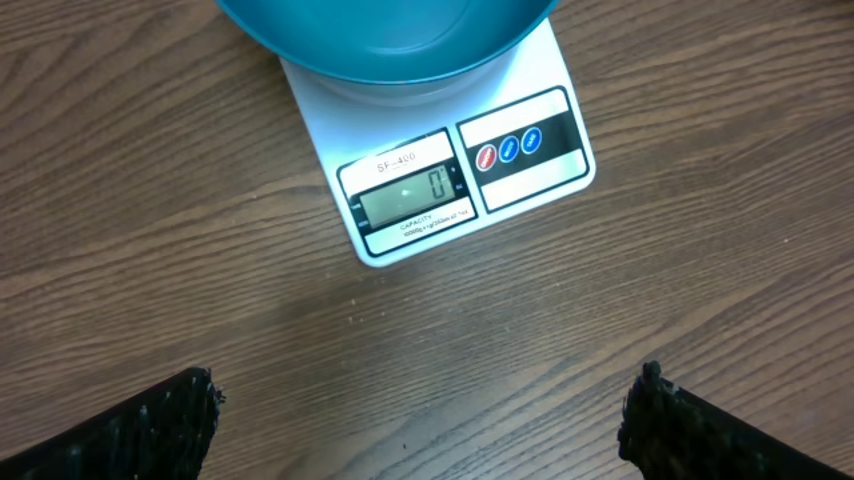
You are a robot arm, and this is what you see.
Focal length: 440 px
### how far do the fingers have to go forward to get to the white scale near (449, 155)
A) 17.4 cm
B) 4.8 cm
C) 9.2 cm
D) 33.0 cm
A

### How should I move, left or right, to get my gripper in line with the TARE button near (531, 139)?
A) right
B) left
A

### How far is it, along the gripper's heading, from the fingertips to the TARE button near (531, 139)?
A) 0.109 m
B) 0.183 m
B

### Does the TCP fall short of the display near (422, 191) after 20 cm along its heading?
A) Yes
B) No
B

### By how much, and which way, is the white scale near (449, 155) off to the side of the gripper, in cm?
Right by 1.2 cm.

